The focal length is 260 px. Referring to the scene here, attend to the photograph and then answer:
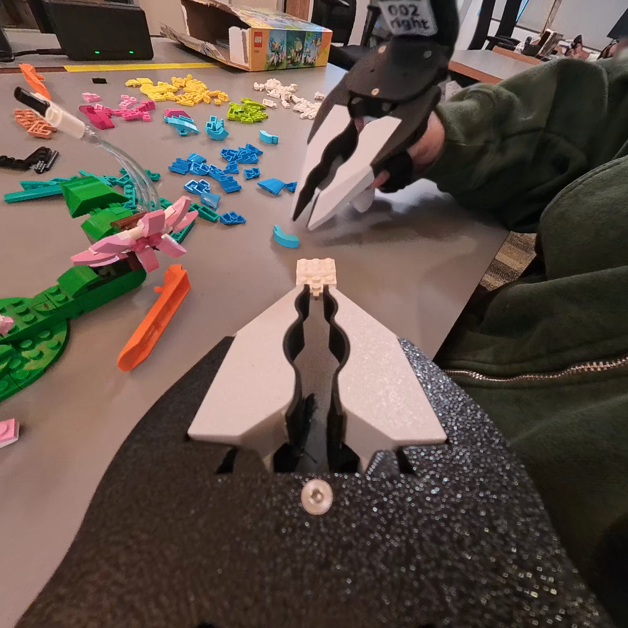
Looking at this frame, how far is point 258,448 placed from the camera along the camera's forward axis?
0.067m

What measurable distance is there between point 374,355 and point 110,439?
0.419 ft

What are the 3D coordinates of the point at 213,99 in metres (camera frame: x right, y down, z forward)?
(-0.149, -0.319, 0.393)

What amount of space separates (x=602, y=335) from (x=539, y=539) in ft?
0.504

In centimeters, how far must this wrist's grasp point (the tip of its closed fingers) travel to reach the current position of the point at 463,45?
631.7

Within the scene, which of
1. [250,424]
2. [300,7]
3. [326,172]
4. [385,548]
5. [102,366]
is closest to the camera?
[385,548]

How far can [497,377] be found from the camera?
187 millimetres

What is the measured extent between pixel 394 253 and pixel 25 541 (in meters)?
0.275

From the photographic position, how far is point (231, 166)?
281 mm

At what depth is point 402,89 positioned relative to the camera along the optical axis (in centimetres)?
19.8

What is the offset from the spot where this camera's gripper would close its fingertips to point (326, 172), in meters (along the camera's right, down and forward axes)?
(0.011, -0.106, 0.074)

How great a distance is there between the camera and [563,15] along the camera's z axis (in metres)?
3.527

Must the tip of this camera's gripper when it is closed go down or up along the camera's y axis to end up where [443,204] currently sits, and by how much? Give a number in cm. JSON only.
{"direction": "up", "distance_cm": 11.9}

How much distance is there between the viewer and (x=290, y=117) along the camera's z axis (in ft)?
1.336

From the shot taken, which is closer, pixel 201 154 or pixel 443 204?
pixel 201 154

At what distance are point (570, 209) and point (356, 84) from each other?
0.622 ft

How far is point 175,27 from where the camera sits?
310.6 cm

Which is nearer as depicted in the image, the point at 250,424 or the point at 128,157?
the point at 250,424

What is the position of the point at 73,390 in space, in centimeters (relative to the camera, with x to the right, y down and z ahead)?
(-12.1, 3.8, 13.2)

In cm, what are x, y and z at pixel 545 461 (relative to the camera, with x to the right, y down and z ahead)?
(10.2, 6.5, 11.7)

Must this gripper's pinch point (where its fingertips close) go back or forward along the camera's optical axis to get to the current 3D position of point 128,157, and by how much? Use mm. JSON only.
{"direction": "back", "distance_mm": 23}

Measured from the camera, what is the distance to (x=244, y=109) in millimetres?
380

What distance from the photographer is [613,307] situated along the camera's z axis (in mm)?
144

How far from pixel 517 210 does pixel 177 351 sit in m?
0.371

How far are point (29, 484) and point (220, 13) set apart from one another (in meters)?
0.773

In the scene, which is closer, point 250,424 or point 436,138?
point 250,424

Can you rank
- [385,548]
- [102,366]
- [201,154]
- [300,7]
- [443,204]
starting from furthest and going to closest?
[300,7]
[443,204]
[201,154]
[102,366]
[385,548]
